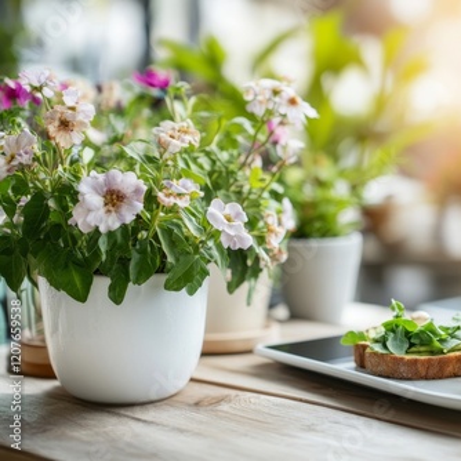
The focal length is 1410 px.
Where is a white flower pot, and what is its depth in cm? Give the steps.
Location: (124, 341)
Edges: (47, 342), (202, 338)
Size in the image = sqrt((202 - 47)^2 + (342 - 338)^2) = 155 px
True size: about 9.8 cm
Depth = focal length * true size / size in the image = 1410 * 9.8 / 155 = 89.1 cm
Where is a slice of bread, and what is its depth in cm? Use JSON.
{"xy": [418, 363], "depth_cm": 90.0}
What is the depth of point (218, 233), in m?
0.877
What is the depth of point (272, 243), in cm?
92.7
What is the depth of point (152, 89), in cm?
107.4
